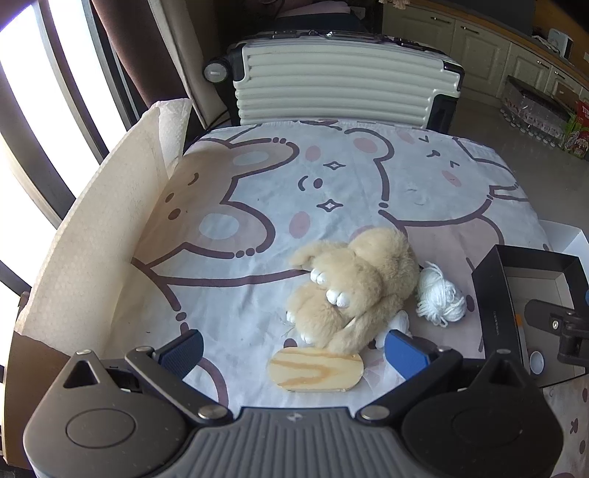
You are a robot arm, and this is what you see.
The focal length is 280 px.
How far into the scene is the white ribbed suitcase at (346, 88), counting from the camera in mm?
Answer: 461 mm
I'd like the distance from the camera to the surface at (453, 184). (in mm)
Answer: 420 mm
Distance of the white ribbed suitcase at (346, 88) relative to the surface at (177, 352) in mm?
Answer: 554 mm
From the camera's point of view, is the surface at (347, 239) or the plush toy at (353, 287) farther away?
Answer: the surface at (347, 239)
What depth would a depth sensor at the camera report for the bear-print sheet at (258, 206) in mm?
Answer: 405 mm
